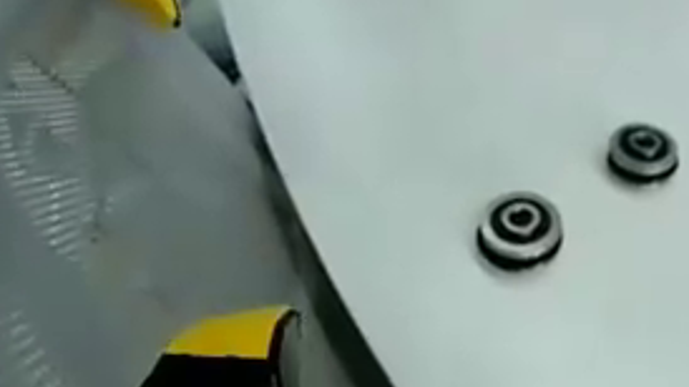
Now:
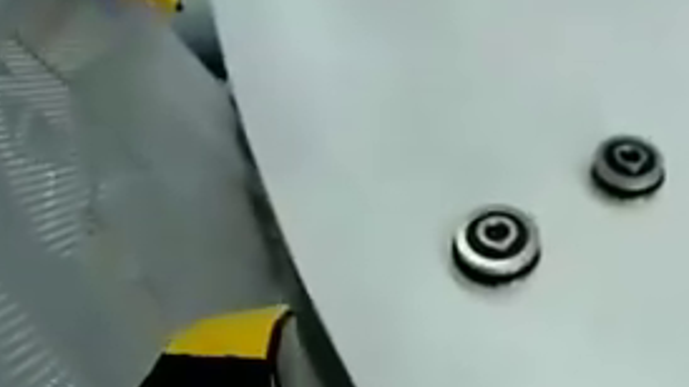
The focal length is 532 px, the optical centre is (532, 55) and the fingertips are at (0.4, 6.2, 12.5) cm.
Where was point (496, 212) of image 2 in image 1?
[519, 198]
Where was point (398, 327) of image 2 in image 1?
[425, 315]
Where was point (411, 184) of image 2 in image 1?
[430, 176]
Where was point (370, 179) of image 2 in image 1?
[390, 174]
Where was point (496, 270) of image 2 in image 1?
[520, 254]
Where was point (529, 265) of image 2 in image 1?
[552, 250]
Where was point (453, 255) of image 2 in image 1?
[478, 241]
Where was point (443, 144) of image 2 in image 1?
[460, 137]
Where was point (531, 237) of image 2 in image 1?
[553, 222]
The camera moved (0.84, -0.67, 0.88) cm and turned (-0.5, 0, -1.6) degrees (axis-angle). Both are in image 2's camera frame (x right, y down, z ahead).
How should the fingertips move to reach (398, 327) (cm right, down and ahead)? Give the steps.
In image 1: (425, 315)
Lens distortion: too large to triangulate
Depth by eye ≈ 22.0 cm
Right of the camera ≈ -6.3 cm
Down from the camera ≈ 12.7 cm
Offset = (right, down, depth) - fingertips = (-6.3, 12.7, 22.0) - (0.4, 6.2, 12.5) = (-6.7, 6.5, 9.5) cm
Between the fingers? no
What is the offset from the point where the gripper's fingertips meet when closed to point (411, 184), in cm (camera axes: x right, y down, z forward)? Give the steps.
In image 1: (430, 176)
Lens distortion: too large to triangulate
Depth by eye ≈ 29.6 cm
Right of the camera ≈ -7.0 cm
Down from the camera ≈ 7.5 cm
Offset = (right, down, depth) - fingertips = (-7.0, 7.5, 29.6) - (0.4, 6.2, 12.5) = (-7.4, 1.3, 17.1) cm
Between the fingers? no
